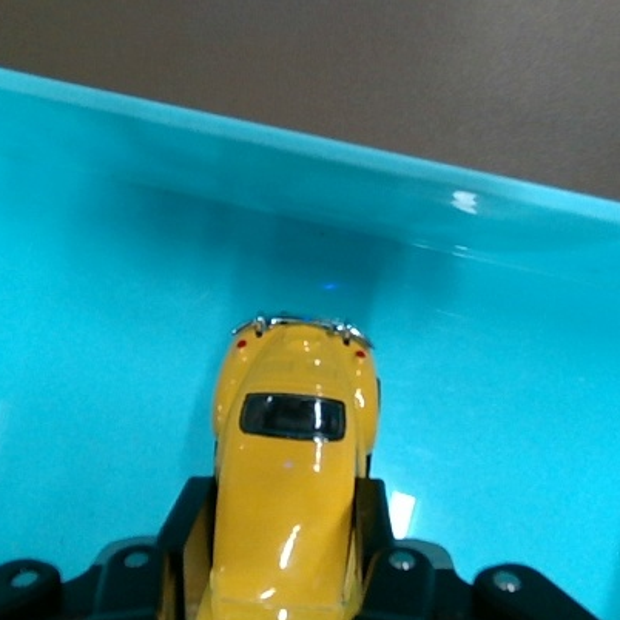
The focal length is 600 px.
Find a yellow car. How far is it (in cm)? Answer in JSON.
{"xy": [298, 386], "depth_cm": 15.3}
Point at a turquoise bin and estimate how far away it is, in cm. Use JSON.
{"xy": [54, 249], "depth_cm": 22.3}
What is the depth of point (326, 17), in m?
0.215
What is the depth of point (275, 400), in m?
0.151
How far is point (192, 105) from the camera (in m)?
0.218
